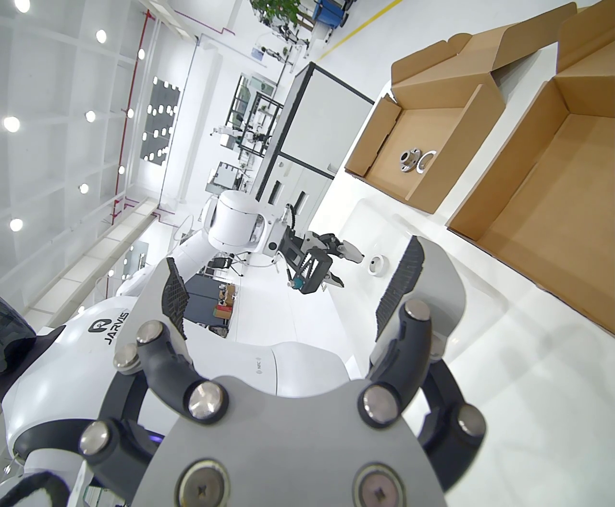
distance from camera to the point at [271, 31]? Reply in plain English. The point at [271, 31] sits 4.66 m from the camera.
Distance of the point at [155, 177] from the lens? Reply in plain English. The picture puts the point at [155, 177] at a depth of 5.91 m.
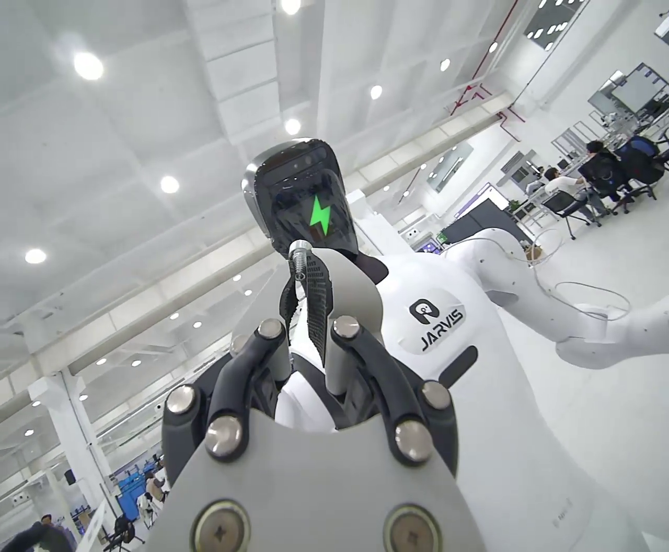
distance from camera to the point at [252, 122]? Reply in plain English. The point at [252, 122] sits 3.50 m from the camera.
Distance of the point at [442, 301] from the lens? Reply in plain English. The picture puts the point at [442, 301] at a depth of 0.31 m.
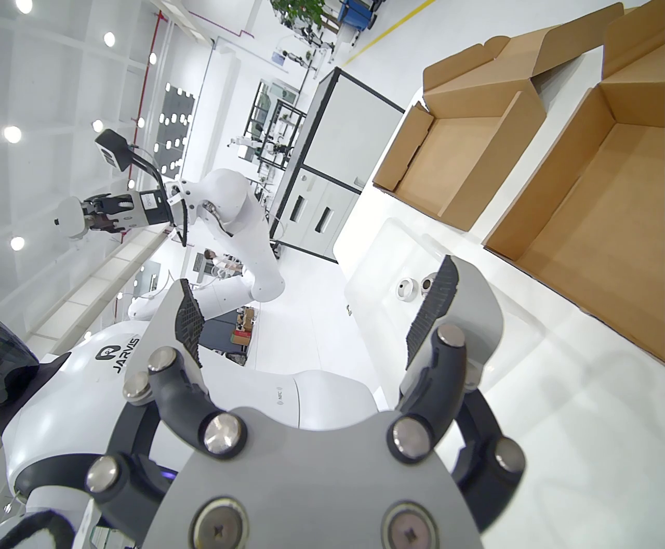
distance from camera to the point at [286, 84]? Reply in plain English. The point at [286, 84] sits 5.22 m from the camera.
Distance of the point at [63, 50] from the lens? Reply in plain English. The picture puts the point at [63, 50] at a depth of 2.83 m.
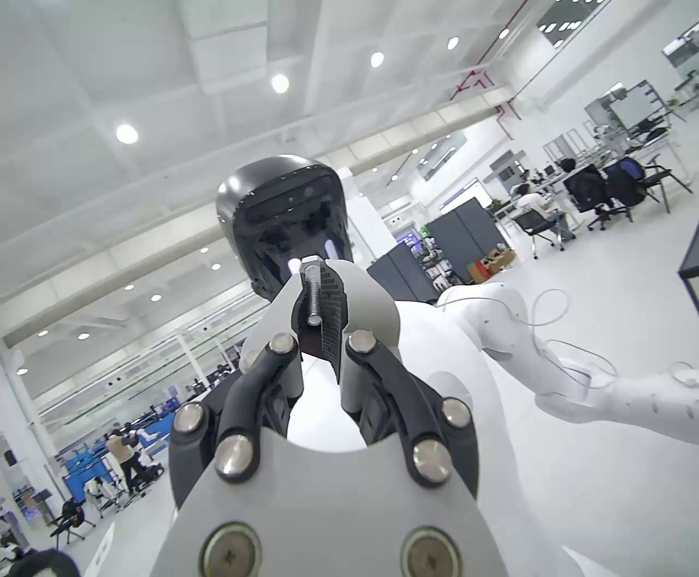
distance from camera to the point at [51, 166]? Reply in plain English. The point at [51, 166] sits 2.80 m from the camera.
Distance of the point at [469, 276] from the lens? Reply in plain English. The picture puts the point at [469, 276] at a depth of 4.08 m.
